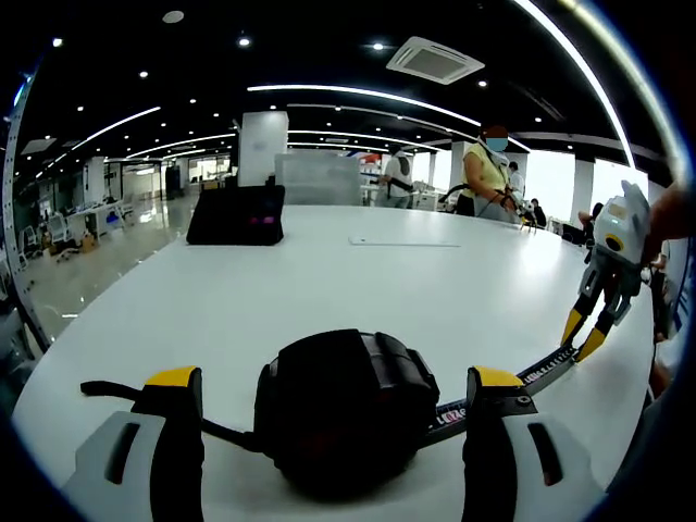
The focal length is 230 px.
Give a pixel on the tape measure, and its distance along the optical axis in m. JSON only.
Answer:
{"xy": [348, 408], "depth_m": 0.065}

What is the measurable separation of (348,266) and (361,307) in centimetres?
12.7

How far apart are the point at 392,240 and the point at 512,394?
0.516 metres

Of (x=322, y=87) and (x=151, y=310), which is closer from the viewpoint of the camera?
(x=151, y=310)

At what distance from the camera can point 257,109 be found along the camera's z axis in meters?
4.175

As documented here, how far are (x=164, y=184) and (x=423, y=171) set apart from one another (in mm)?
7030

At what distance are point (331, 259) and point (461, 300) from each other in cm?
23.5

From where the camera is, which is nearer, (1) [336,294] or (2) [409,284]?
(1) [336,294]

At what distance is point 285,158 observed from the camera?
108.3 cm

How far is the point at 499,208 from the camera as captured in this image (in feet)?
4.071

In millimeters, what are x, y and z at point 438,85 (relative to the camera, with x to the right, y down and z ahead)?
(1707, -3195, 2886)

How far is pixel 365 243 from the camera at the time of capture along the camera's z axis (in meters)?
0.526

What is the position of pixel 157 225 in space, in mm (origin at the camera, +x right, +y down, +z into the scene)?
(-3619, -771, 3363)

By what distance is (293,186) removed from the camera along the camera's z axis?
43.90 inches

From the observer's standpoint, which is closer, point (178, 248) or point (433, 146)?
point (178, 248)

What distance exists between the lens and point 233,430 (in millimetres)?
107

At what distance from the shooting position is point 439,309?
0.902 feet

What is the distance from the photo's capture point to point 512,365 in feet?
0.557
